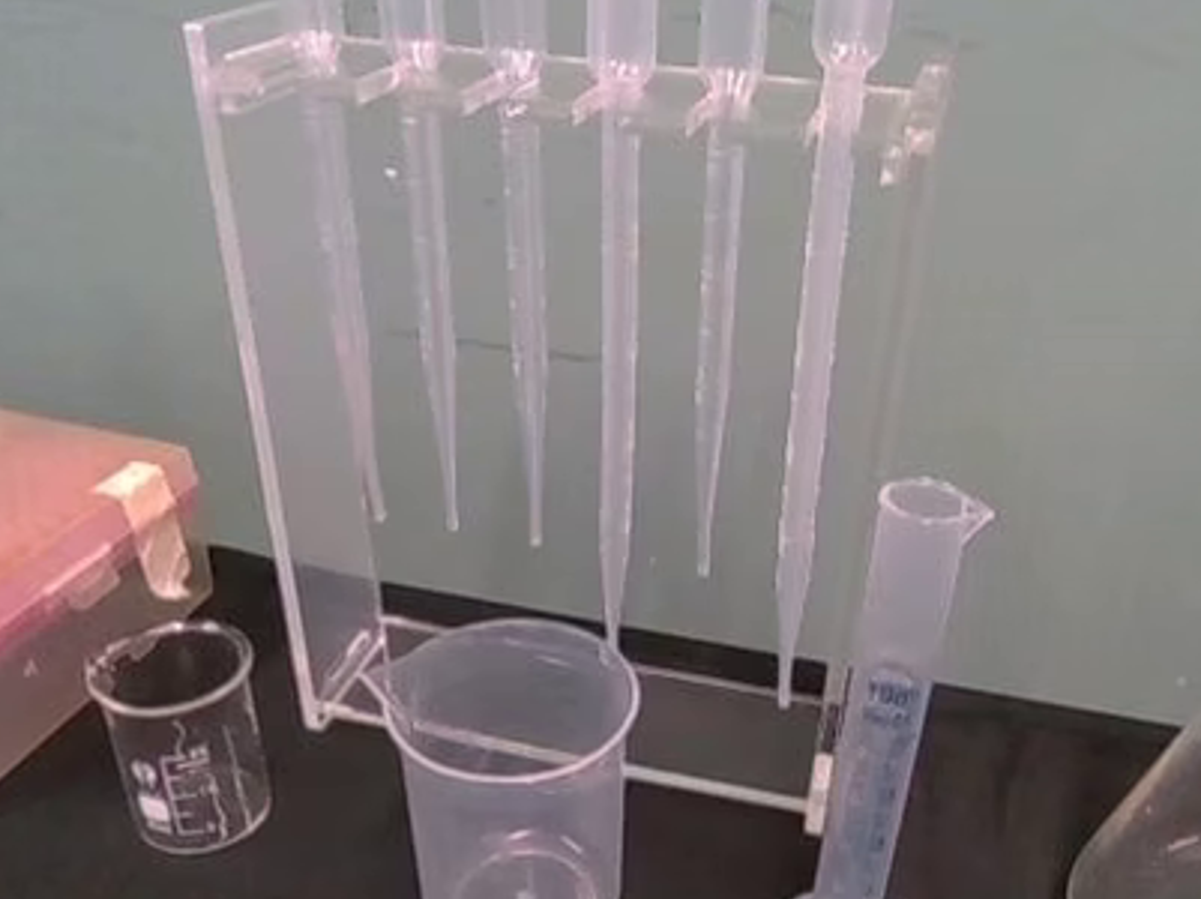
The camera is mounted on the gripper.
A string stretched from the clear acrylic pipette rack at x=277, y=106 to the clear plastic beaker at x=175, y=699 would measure 15 centimeters.
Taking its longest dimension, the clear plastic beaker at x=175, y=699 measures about 6 centimeters.
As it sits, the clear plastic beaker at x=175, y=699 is 5 centimeters tall.
